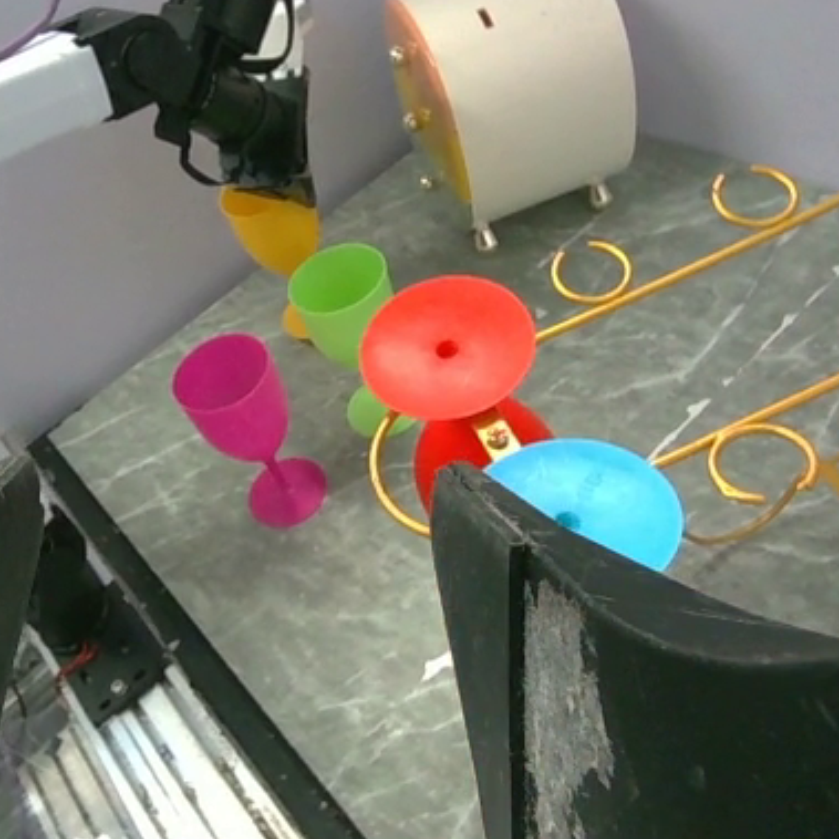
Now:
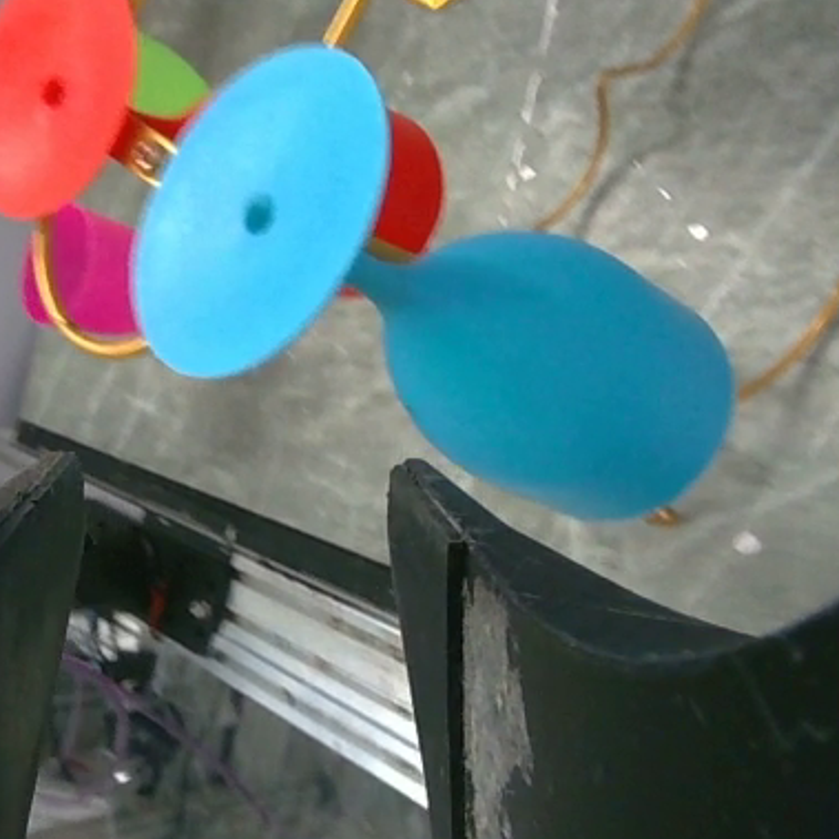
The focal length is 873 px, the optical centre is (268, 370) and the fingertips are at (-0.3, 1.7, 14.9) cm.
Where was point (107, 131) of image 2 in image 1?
[481, 402]
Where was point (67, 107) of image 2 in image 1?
[452, 365]
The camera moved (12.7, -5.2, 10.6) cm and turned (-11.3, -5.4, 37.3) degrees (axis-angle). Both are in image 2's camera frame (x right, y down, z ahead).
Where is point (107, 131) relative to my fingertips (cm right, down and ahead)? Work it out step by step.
Same point in image 1: (481, 402)
Lens distortion: small
With the camera's turn undone = (481, 402) rotated by (11.3, 5.4, -37.3) degrees = (490, 68)
Disparity in x = 490 − 107 = 383 px
Pixels from centre = 490 − 268 = 222 px
Depth = (focal length × move right − pixels from centre × move ahead) ÷ disparity = (873 × 12.7 − 222 × 10.6) ÷ 383 = (11087.1 − 2353.2) ÷ 383 = 8733.9 ÷ 383 = 22.8 cm
Right of the camera = (x − centre x) × depth ÷ focal length = (107 − 268) × 22.8 ÷ 873 = -4.2 cm
Down from the camera = (y − centre y) × depth ÷ focal length = (131 − 370) × 22.8 ÷ 873 = -6.2 cm
From the fingertips = (right, down, depth) − fingertips = (-4.2, -6.2, 22.8) − (-0.3, 1.7, 14.9) = (-3.9, -7.9, 7.9) cm
If I closed now, would that point be between the fingertips? no
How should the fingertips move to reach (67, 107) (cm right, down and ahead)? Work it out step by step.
Same point in image 1: (452, 365)
Lens distortion: small
With the camera's turn undone = (452, 365) rotated by (11.3, 5.4, -37.3) degrees = (442, 55)
Disparity in x = 442 − 67 = 375 px
Pixels from centre = 442 − 268 = 174 px
Depth = (focal length × move right − pixels from centre × move ahead) ÷ disparity = (873 × 12.7 − 174 × 10.6) ÷ 375 = (11087.1 − 1844.4) ÷ 375 = 9242.7 ÷ 375 = 24.6 cm
Right of the camera = (x − centre x) × depth ÷ focal length = (67 − 268) × 24.6 ÷ 873 = -5.7 cm
Down from the camera = (y − centre y) × depth ÷ focal length = (107 − 370) × 24.6 ÷ 873 = -7.4 cm
From the fingertips = (right, down, depth) − fingertips = (-5.7, -7.4, 24.6) − (-0.3, 1.7, 14.9) = (-5.4, -9.1, 9.7) cm
If I closed now, would that point be between the fingertips? no
